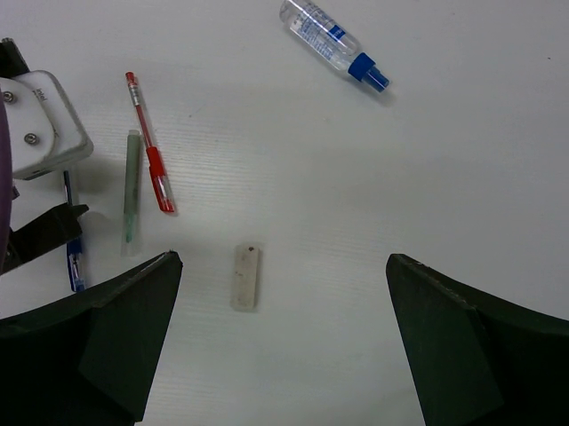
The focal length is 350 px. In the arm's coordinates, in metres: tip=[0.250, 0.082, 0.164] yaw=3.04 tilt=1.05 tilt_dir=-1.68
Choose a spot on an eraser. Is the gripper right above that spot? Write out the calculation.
Eraser: pixel (244, 288)
Going straight down, the gripper lands at: (281, 271)
Gap right in the image ≈ -0.033 m
Gap up in the image ≈ -0.015 m
Image right, in the arm's axes = (cos(yaw), sin(yaw)) = (cos(3.04), sin(3.04)) = (-0.995, 0.101)
Image up, in the arm's axes = (-sin(yaw), cos(yaw)) = (-0.101, -0.995)
Move = gap right · image right + gap up · image up = -0.033 · (-0.995, 0.101) + (-0.015) · (-0.101, -0.995) = (0.034, 0.012) m
Goal = tip + move = (0.250, 0.082) + (0.034, 0.012) = (0.284, 0.094) m
Distance to move = √(0.034² + 0.012²) = 0.036 m
Lined up (within 0.02 m)? 0.036 ≥ 0.02, so no
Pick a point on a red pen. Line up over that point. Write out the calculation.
Red pen: pixel (158, 177)
Going straight down, the gripper lands at: (281, 271)
Gap right in the image ≈ -0.112 m
Gap up in the image ≈ 0.083 m
Image right, in the arm's axes = (cos(yaw), sin(yaw)) = (cos(3.04), sin(3.04)) = (-0.995, 0.101)
Image up, in the arm's axes = (-sin(yaw), cos(yaw)) = (-0.101, -0.995)
Move = gap right · image right + gap up · image up = -0.112 · (-0.995, 0.101) + 0.083 · (-0.101, -0.995) = (0.103, -0.094) m
Goal = tip + move = (0.250, 0.082) + (0.103, -0.094) = (0.353, -0.012) m
Distance to move = √(0.103² + (-0.094)²) = 0.139 m
Already lined up (within 0.02 m)? 0.139 ≥ 0.02, so no
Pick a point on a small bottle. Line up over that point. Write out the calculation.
Small bottle: pixel (303, 17)
Going straight down, the gripper lands at: (281, 271)
Gap right in the image ≈ 0.021 m
Gap up in the image ≈ 0.238 m
Image right, in the arm's axes = (cos(yaw), sin(yaw)) = (cos(3.04), sin(3.04)) = (-0.995, 0.101)
Image up, in the arm's axes = (-sin(yaw), cos(yaw)) = (-0.101, -0.995)
Move = gap right · image right + gap up · image up = 0.021 · (-0.995, 0.101) + 0.238 · (-0.101, -0.995) = (-0.045, -0.235) m
Goal = tip + move = (0.250, 0.082) + (-0.045, -0.235) = (0.205, -0.153) m
Distance to move = √((-0.045)² + (-0.235)²) = 0.239 m
Already lined up (within 0.02 m)? 0.239 ≥ 0.02, so no
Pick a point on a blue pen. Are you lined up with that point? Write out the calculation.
Blue pen: pixel (76, 257)
Going straight down, the gripper lands at: (281, 271)
Gap right in the image ≈ -0.182 m
Gap up in the image ≈ 0.011 m
Image right, in the arm's axes = (cos(yaw), sin(yaw)) = (cos(3.04), sin(3.04)) = (-0.995, 0.101)
Image up, in the arm's axes = (-sin(yaw), cos(yaw)) = (-0.101, -0.995)
Move = gap right · image right + gap up · image up = -0.182 · (-0.995, 0.101) + 0.011 · (-0.101, -0.995) = (0.180, -0.029) m
Goal = tip + move = (0.250, 0.082) + (0.180, -0.029) = (0.430, 0.053) m
Distance to move = √(0.180² + (-0.029)²) = 0.182 m
Lined up (within 0.02 m)? 0.182 ≥ 0.02, so no
